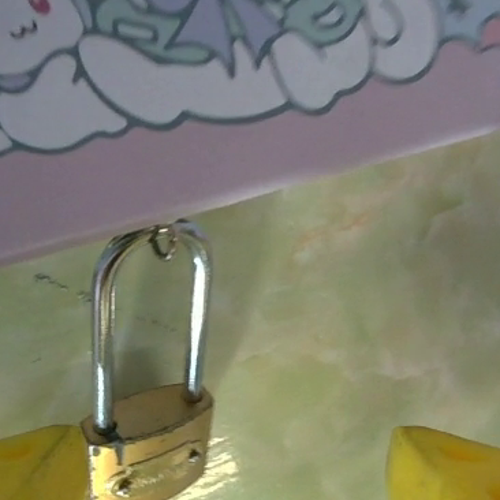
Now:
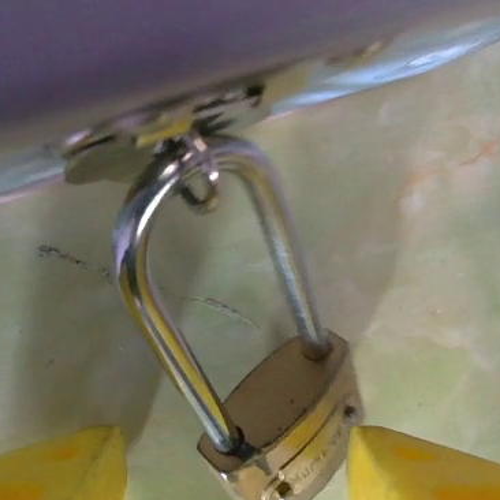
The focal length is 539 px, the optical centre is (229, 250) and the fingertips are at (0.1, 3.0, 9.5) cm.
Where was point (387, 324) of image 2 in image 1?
[282, 344]
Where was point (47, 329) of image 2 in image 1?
[37, 335]
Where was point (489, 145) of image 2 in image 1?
[359, 217]
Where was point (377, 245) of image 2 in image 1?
[278, 285]
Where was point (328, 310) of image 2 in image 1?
[238, 334]
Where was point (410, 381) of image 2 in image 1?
[297, 388]
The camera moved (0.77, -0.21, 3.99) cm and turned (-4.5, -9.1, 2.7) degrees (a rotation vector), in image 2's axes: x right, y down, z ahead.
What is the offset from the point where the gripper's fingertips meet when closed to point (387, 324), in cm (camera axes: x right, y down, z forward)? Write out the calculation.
Match in image 1: (282, 344)
Lens distortion: small
Without the rotation = (282, 344) rotated by (4.5, 9.1, -2.7) degrees = (373, 298)
Shift in y = 298 - 324 = -26 px
Pixels from centre = 298 - 250 = 48 px
Depth = (focal length · move down - pixels from centre · move ahead) / shift = (539 · (-0.21) - 48 · 3.99) / (-26) = (-113.19 - 191.52) / (-26) = -304.71 / (-26) = 11.7 cm
Right of the camera = (x - centre x) · depth / focal length = (387 - 229) · 11.7 / 539 = 3.4 cm
Down from the camera = (y - centre y) · depth / focal length = (324 - 250) · 11.7 / 539 = 1.6 cm
From the fingertips = (right, down, depth) - fingertips = (3.4, 1.6, 11.7) - (0.1, 3.0, 9.5) = (3.3, -1.4, 2.2) cm
Between the fingers? no
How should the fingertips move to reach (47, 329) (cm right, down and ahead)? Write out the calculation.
Match in image 1: (37, 335)
Lens distortion: small
Without the rotation = (37, 335) rotated by (4.5, 9.1, -2.7) degrees = (133, 296)
Shift in x = 133 - 47 = 86 px
Pixels from centre = 133 - 229 = -96 px
Depth = (focal length · move right - pixels from centre · move ahead) / shift = (539 · 0.77 - (-96) · 3.99) / 86 = (415.03 - (-383.04)) / 86 = 798.07 / 86 = 9.3 cm
Right of the camera = (x - centre x) · depth / focal length = (47 - 229) · 9.3 / 539 = -3.1 cm
Down from the camera = (y - centre y) · depth / focal length = (329 - 250) · 9.3 / 539 = 1.4 cm
From the fingertips = (right, down, depth) - fingertips = (-3.1, 1.4, 9.3) - (0.1, 3.0, 9.5) = (-3.2, -1.6, -0.2) cm
Between the fingers? maybe
